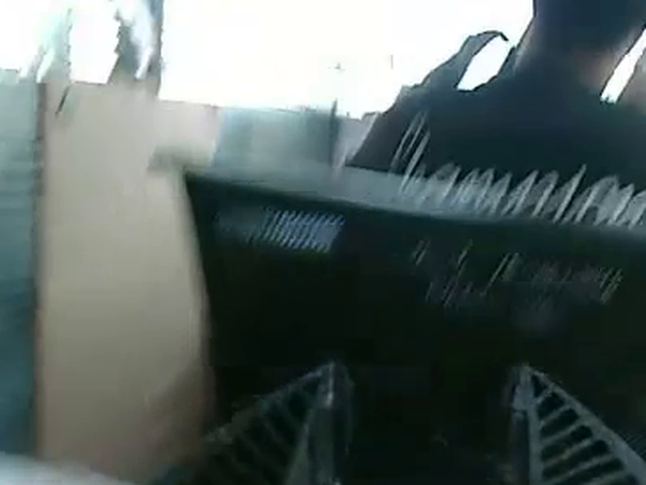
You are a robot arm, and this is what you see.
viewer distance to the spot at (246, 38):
194.9 cm
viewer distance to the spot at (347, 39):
195.7 cm
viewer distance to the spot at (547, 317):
49.8 cm
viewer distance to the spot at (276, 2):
193.9 cm
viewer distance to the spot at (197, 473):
10.4 cm
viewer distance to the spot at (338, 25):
195.2 cm
